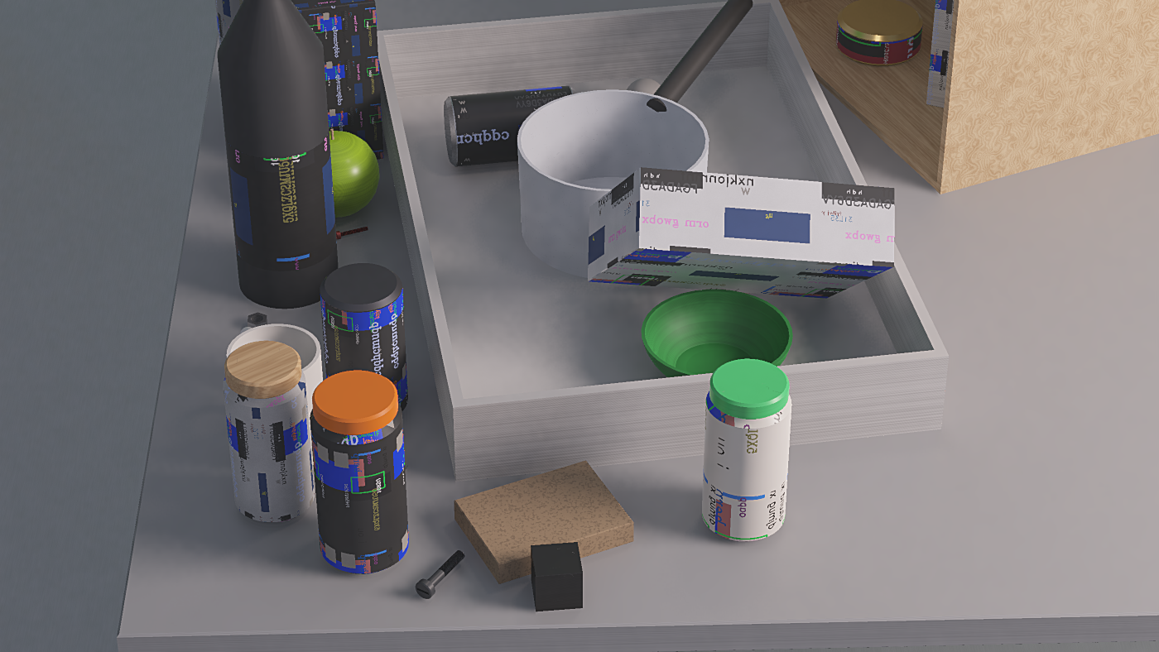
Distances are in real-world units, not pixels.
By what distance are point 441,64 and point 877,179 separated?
441 millimetres

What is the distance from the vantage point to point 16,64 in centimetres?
417.9

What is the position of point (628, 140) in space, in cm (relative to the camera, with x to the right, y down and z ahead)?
(4.5, -17.1, 238.3)

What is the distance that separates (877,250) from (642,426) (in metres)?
0.243

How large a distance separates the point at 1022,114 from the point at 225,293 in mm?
749

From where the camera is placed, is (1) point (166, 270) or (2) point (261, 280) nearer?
(2) point (261, 280)

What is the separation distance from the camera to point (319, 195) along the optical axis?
7.219 feet

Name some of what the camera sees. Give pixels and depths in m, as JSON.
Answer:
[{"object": "box", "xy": [740, 233], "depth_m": 2.072}, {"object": "can", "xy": [491, 123], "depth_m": 2.389}]

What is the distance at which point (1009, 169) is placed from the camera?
241.8cm

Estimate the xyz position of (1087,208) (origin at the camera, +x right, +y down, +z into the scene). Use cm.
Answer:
(46.7, -10.8, 237.5)

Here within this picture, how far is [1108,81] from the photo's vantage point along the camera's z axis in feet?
7.914

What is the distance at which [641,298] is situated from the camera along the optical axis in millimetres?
2256

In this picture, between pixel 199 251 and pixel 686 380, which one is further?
pixel 199 251

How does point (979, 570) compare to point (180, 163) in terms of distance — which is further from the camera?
point (180, 163)

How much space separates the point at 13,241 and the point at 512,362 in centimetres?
176.9

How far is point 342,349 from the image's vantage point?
207.0 cm

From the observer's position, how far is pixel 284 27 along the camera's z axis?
211.1cm

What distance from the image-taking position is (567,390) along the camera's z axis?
79.98 inches
